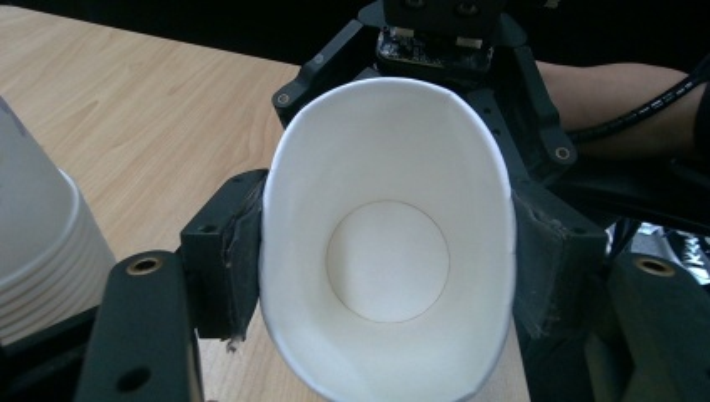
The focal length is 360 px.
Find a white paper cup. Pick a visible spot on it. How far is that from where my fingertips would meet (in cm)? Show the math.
Where the fingertips would meet: at (388, 221), depth ≈ 11.2 cm
White paper cup: at (387, 247), depth ≈ 11.5 cm
Ahead = object depth − fingertip depth = 11.5 − 11.2 = 0.3 cm
Right of the fingertips ≈ 0.0 cm
Down from the fingertips ≈ 0.8 cm
Total distance = √(ahead² + right² + down²) = √(0.3² + 0.0² + 0.8²) = 0.9 cm
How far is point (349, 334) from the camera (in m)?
0.10
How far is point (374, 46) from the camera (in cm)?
16.9
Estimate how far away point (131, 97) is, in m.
0.35
